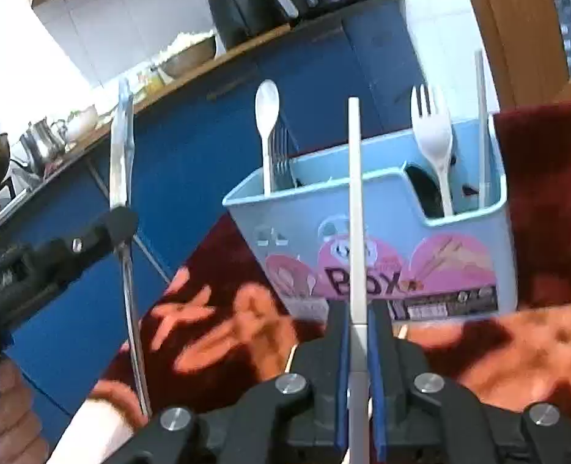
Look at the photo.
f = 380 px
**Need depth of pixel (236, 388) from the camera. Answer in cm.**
26.8

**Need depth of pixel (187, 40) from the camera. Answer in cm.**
94.1

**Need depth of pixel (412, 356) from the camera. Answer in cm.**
8.9

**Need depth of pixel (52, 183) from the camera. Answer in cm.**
60.4

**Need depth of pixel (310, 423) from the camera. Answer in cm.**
7.3

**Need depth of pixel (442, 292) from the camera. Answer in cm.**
22.0

